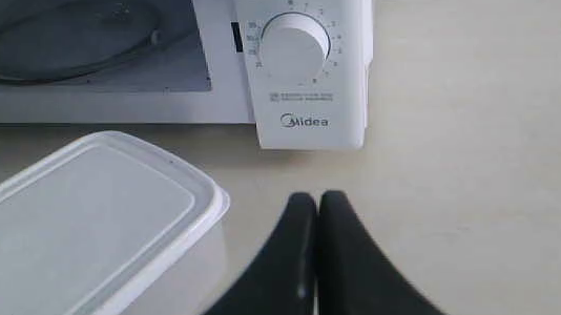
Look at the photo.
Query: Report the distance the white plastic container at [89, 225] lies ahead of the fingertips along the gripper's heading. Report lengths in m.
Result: About 0.14 m
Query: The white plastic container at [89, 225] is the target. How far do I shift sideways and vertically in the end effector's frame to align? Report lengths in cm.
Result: Left by 13 cm, down by 10 cm
